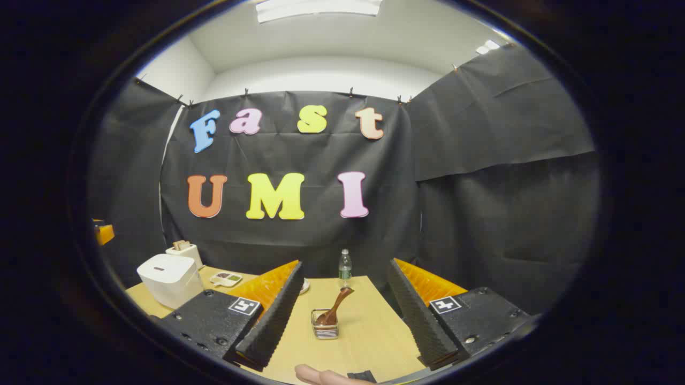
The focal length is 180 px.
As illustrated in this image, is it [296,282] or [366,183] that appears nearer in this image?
[296,282]

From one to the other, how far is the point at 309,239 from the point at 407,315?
902mm

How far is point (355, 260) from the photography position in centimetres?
97.5

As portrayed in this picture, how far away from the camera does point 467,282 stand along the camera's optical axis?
1.954 feet

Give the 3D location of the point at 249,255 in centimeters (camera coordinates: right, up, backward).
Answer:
(-55.0, -39.2, -85.6)

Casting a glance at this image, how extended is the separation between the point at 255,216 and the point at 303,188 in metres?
0.341

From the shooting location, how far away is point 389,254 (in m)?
1.009

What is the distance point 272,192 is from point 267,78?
1.041 m

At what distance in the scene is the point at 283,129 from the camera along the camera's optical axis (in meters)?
0.956

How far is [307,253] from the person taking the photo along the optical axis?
92.7cm

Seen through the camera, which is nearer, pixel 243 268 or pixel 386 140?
pixel 243 268

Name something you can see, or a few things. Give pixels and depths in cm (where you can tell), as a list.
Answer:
- wooden spoon (334, 309): 39.6 cm
- chopstick holder (325, 327)

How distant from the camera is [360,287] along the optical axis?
2.352 ft

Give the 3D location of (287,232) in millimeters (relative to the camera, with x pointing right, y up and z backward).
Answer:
(-313, -229, -923)

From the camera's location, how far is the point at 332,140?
1.024m

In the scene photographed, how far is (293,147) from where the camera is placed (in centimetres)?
97.1

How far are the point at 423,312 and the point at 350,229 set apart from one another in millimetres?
928

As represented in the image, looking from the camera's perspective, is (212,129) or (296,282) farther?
(212,129)
